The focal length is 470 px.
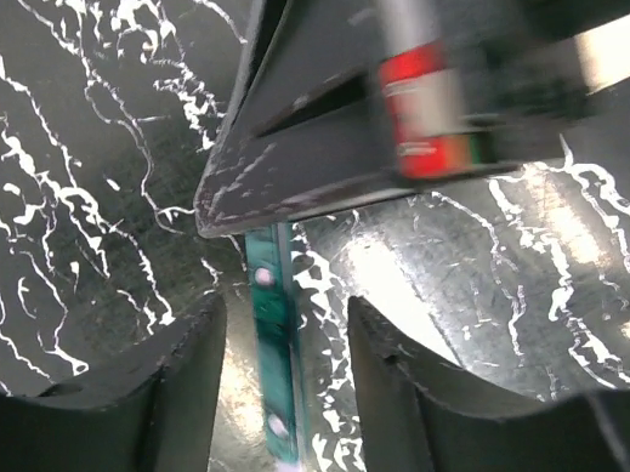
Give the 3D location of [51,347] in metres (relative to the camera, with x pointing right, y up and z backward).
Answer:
(-0.172, -0.073, -0.298)

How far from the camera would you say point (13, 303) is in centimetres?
30.0

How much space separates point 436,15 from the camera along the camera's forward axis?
0.223ft

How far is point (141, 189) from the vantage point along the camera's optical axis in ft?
0.99

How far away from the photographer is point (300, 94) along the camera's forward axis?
105 mm

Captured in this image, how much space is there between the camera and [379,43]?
0.08 metres

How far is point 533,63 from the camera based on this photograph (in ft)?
0.24

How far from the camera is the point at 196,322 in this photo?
0.11 m

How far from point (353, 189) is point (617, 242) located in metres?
0.28

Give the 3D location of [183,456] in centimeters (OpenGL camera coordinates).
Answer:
(-2.5, -4.2, -8.8)

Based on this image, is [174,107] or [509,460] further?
[174,107]

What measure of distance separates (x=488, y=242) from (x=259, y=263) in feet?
0.67

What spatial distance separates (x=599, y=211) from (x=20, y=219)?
1.222 ft

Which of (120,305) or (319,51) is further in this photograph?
(120,305)

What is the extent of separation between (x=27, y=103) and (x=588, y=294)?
1.256 ft

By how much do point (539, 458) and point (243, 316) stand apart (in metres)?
0.27

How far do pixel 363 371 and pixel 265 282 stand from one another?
40 mm

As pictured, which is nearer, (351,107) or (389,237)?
(351,107)

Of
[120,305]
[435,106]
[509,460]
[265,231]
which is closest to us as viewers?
[509,460]

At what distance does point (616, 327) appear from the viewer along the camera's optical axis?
29.8cm

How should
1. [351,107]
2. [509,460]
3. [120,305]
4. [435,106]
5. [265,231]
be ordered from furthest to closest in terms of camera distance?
[120,305] > [265,231] > [351,107] > [435,106] > [509,460]

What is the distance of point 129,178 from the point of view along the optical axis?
30.4 cm

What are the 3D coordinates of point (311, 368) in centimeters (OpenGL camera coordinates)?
(-0.3, -8.4, -29.7)
